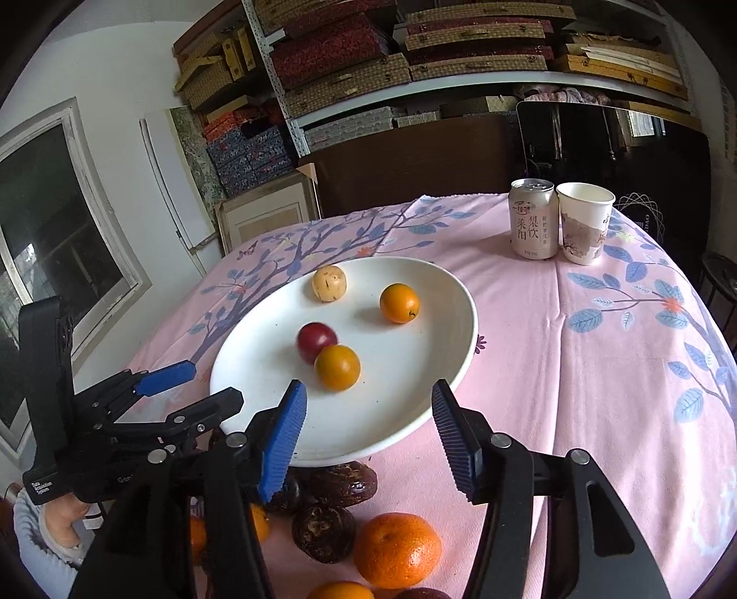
Can the camera see the white plate right now? Write 1 for yes and 0 for no.
1
pale yellow fruit visible? Write 1 for yes and 0 for no.
1
distance from camera to the point at (207, 415) in centimeters?
13.8 centimetres
Does the camera see the point at (179, 442) from a shorter distance than the red plum? Write 1 for yes and 0 for no. Not visible? Then just say 'can't see it'.
1
How far does the camera sit from the yellow-orange fruit at (337, 367) in centimeters? Not visible? Then just say 'can't see it'.
21.7 centimetres
